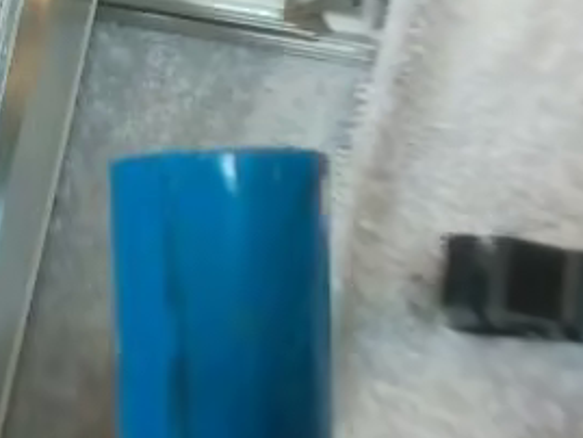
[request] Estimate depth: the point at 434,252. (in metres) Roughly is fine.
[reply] Close to 0.29 metres.
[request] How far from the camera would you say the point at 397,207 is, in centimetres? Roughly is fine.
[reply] It's about 29 centimetres away.
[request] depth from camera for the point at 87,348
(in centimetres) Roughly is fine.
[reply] The point at 87,348 sits about 29 centimetres away.
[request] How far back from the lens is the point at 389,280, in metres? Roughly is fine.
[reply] Its depth is about 0.29 metres.
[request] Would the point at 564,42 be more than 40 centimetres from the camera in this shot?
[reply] No
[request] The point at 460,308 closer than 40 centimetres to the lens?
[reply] Yes
